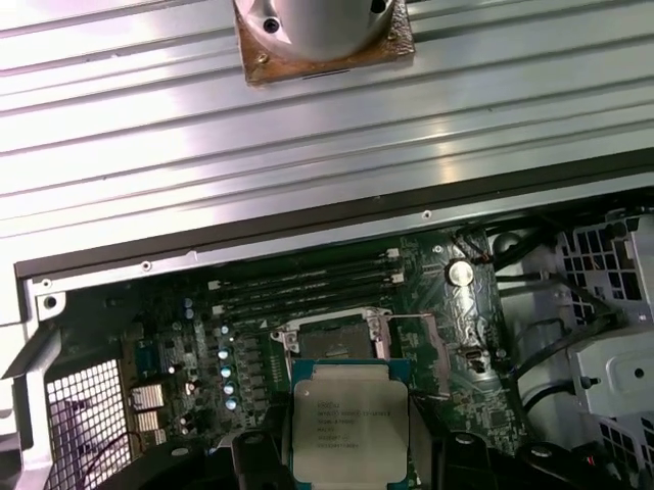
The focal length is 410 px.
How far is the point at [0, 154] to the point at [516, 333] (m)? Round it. around 0.50 m
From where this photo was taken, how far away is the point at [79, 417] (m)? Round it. around 0.25 m
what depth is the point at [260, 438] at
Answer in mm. around 105 mm
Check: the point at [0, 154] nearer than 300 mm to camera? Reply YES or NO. NO
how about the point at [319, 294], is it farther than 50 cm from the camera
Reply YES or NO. NO
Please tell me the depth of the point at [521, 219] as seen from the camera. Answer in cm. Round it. around 36 cm
